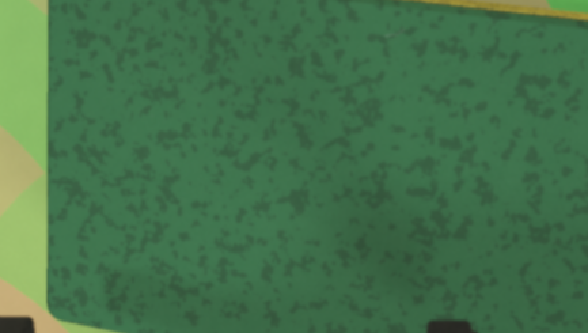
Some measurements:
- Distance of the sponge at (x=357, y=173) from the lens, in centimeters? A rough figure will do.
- Around 13 centimeters
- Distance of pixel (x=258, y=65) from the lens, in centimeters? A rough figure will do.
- Around 12 centimeters
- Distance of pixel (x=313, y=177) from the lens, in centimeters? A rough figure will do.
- Around 13 centimeters
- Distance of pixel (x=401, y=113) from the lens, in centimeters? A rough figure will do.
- Around 12 centimeters
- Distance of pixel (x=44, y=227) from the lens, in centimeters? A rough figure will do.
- Around 17 centimeters
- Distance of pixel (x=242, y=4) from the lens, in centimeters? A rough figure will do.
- Around 12 centimeters
